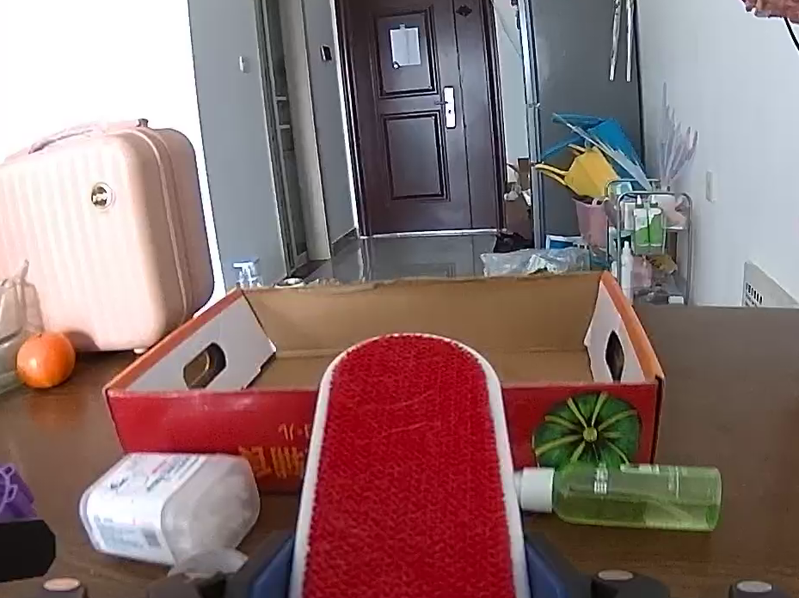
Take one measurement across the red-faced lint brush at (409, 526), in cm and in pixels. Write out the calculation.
Real span ≈ 4.7 cm
Endpoints: (296, 532), (521, 521)
Span in pixels = √((521 - 296)² + (532 - 521)²) = 225 px
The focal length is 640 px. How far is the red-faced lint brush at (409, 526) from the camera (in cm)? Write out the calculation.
Depth = focal length · real span / span in pixels = 640 · 4.7 / 225 = 13.4 cm
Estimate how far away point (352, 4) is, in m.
4.168
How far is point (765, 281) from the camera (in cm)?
126.2
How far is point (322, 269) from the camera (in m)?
4.067
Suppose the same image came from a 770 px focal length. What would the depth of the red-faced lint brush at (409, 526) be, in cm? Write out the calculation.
Depth = focal length · real span / span in pixels = 770 · 4.7 / 225 = 16.1 cm
